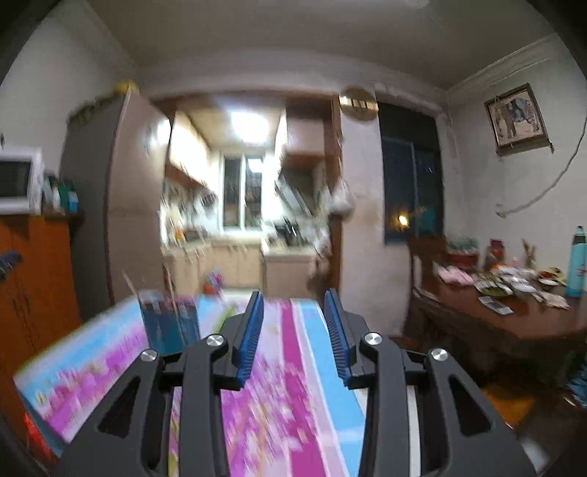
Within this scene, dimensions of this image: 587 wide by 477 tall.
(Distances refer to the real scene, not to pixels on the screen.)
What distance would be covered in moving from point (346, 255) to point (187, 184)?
2.649m

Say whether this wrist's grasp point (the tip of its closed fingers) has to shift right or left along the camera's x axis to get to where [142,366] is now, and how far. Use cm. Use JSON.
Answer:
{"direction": "left", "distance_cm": 5.5}

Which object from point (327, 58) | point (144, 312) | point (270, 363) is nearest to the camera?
point (144, 312)

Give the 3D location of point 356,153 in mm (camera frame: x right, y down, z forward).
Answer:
(485, -709, 1635)

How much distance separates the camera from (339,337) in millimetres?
85

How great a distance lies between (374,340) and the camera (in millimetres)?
76

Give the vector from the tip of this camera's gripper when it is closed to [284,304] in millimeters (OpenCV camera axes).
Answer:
(-44, 206, 738)

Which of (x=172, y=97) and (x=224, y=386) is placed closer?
(x=224, y=386)

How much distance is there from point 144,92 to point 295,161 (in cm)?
166.5

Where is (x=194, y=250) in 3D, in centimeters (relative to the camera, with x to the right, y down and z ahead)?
(-113.5, 8.8, 236.2)

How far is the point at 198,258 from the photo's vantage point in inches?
98.99

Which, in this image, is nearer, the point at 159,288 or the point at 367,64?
the point at 159,288

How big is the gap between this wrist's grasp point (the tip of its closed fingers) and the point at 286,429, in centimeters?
30.0

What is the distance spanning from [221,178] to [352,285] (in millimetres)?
2981

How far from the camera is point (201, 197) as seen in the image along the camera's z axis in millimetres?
3536

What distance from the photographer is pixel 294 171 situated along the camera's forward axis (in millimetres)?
2507

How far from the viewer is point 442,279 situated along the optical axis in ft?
3.494

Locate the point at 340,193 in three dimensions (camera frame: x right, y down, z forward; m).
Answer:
(0.330, -0.363, 1.594)

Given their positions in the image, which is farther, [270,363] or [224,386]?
[270,363]

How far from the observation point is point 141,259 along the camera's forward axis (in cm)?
112.6

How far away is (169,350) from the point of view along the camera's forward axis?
41.1 centimetres

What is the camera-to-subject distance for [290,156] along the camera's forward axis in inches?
77.62

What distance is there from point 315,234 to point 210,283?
1.510 m

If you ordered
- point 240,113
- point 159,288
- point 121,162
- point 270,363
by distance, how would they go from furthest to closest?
point 240,113 > point 159,288 > point 121,162 > point 270,363

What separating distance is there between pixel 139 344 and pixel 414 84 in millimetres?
2747

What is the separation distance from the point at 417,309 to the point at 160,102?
2.859m

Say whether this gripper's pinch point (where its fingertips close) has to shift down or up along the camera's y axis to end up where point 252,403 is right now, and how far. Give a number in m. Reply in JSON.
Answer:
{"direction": "down", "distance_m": 0.258}
